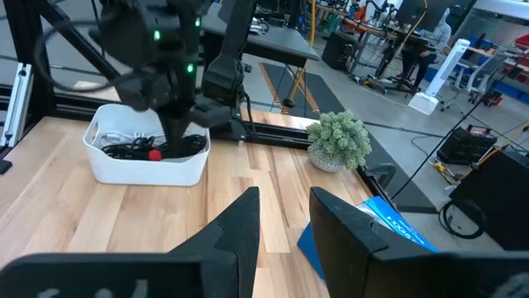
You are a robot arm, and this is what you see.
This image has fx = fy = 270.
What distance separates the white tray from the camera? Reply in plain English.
44.1 centimetres or so.

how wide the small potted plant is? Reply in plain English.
I'd estimate 13.1 centimetres.

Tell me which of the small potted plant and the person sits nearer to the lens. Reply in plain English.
The small potted plant is the nearer one.

